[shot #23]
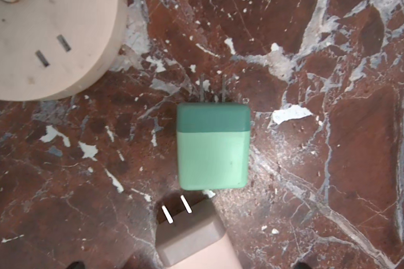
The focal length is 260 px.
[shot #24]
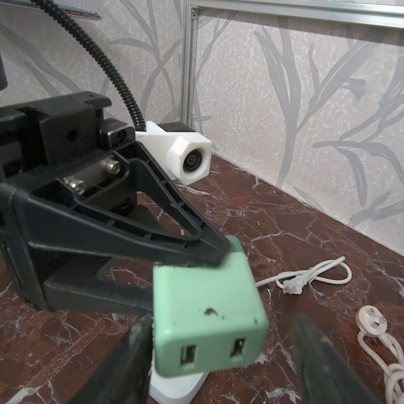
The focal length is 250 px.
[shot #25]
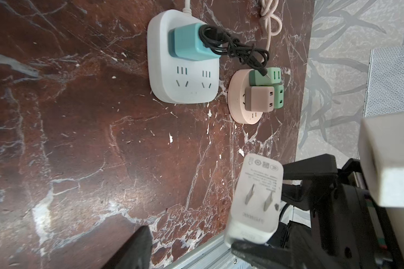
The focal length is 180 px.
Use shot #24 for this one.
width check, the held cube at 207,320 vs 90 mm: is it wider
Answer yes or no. No.
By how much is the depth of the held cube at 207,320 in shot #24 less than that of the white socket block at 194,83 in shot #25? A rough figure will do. 151 mm.
